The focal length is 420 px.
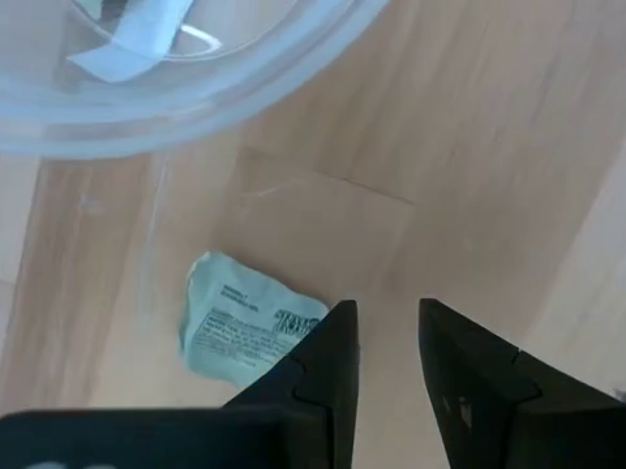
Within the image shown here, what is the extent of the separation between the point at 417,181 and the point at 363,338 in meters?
0.047

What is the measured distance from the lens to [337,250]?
11.5 centimetres

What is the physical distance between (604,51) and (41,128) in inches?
5.57

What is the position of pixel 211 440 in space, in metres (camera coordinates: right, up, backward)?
(-0.008, -0.017, -0.036)

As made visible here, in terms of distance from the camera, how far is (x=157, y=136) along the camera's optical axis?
0.108 metres

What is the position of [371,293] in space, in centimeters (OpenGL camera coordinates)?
(1.6, -1.7, -11.8)

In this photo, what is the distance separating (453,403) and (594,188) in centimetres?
7.3

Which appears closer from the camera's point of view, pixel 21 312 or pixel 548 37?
pixel 548 37

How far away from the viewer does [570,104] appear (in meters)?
0.103

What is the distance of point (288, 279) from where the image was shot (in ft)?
0.384

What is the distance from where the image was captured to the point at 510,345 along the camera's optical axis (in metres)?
0.074

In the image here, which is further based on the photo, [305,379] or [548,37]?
[548,37]

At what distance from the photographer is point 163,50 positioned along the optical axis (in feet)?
0.338

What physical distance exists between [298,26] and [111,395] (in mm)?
115

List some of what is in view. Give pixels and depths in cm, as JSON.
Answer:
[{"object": "packet", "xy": [247, 327], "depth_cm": 11.7}]

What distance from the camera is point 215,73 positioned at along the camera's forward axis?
0.341 feet

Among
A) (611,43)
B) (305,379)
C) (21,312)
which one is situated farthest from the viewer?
(21,312)

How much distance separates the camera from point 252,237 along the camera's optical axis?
11.5 cm
